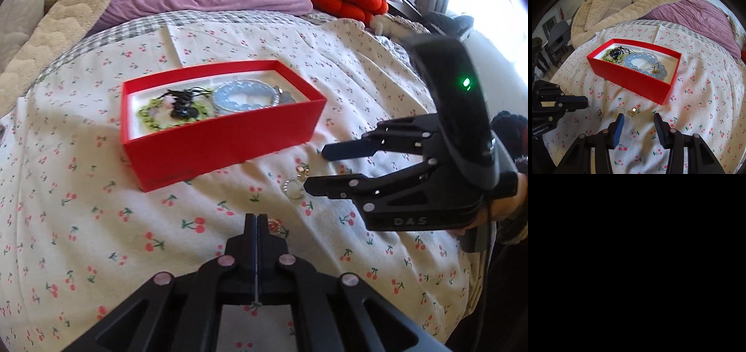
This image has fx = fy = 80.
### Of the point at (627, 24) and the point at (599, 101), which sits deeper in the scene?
The point at (627, 24).

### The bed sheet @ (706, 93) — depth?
13.3 cm.

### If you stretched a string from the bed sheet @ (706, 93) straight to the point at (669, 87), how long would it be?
11.2 cm.

